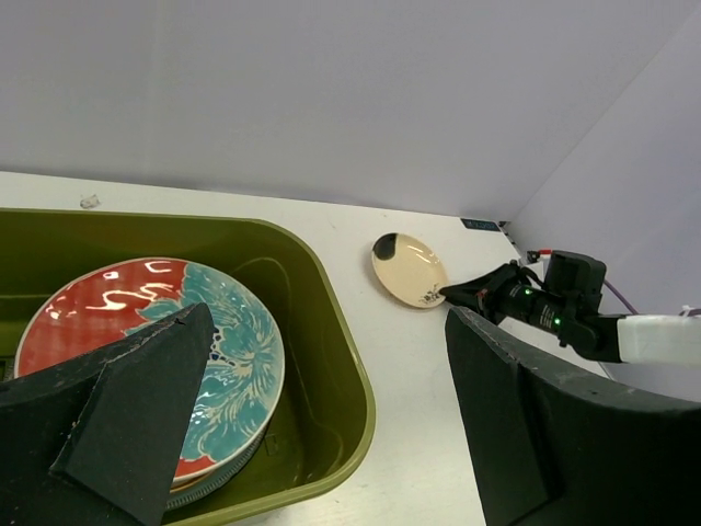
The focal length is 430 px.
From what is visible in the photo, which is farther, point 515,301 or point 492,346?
point 515,301

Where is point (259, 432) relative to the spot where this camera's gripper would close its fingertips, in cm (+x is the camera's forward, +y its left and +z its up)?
(21.1, 6.5, -12.2)

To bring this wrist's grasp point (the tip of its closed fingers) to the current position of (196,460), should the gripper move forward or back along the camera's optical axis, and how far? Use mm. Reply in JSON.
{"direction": "forward", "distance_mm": 182}

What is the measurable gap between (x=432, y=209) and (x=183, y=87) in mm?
551

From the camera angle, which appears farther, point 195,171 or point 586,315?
point 195,171

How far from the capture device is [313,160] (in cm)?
73.7

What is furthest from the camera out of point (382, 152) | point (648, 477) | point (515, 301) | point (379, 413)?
point (382, 152)

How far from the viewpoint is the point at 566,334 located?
0.568 meters

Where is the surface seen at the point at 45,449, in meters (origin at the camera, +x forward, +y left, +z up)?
(0.069, 0.048, -0.030)

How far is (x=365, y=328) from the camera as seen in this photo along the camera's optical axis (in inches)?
24.99

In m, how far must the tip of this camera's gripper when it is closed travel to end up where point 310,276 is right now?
0.299

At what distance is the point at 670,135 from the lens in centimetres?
75.0

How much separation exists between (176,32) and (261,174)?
25.3cm

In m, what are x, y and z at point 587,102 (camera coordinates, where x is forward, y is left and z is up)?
(0.819, -0.472, 0.317)

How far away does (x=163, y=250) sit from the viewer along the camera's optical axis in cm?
44.1

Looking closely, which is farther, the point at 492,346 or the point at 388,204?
the point at 388,204

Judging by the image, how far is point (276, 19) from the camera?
54.7 centimetres

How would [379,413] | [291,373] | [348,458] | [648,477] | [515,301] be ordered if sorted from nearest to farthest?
1. [648,477]
2. [348,458]
3. [291,373]
4. [379,413]
5. [515,301]

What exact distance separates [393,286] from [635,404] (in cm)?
65.0

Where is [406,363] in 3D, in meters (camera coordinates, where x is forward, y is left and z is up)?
(0.619, -0.093, -0.138)

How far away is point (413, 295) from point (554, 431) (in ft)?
2.135

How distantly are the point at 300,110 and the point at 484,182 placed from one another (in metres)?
0.450

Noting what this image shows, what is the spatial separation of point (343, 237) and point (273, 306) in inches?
11.24

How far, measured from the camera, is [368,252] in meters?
0.759

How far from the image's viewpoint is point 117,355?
0.096 m

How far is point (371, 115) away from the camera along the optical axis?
702 millimetres

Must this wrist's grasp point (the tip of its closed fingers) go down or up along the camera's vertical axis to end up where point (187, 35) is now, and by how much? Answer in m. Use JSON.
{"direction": "up", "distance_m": 0.306}
